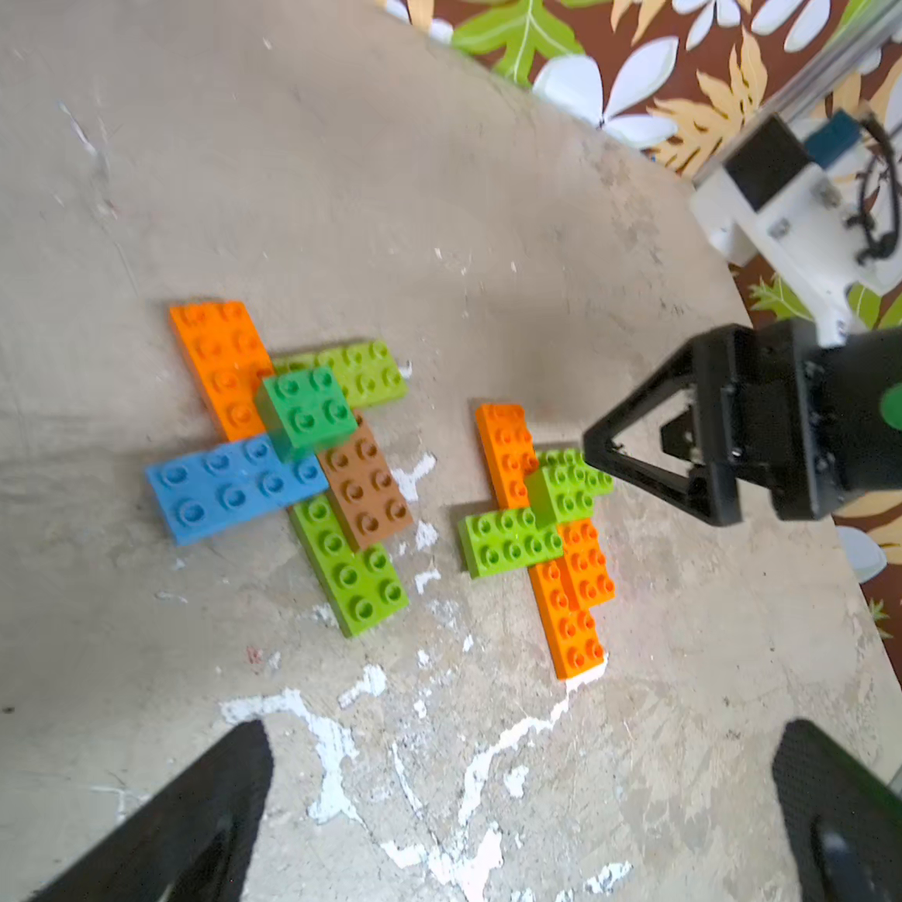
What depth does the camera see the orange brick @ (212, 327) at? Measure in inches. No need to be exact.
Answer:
Its depth is about 9 inches.
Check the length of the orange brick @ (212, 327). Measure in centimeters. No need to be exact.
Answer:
close to 6 centimeters
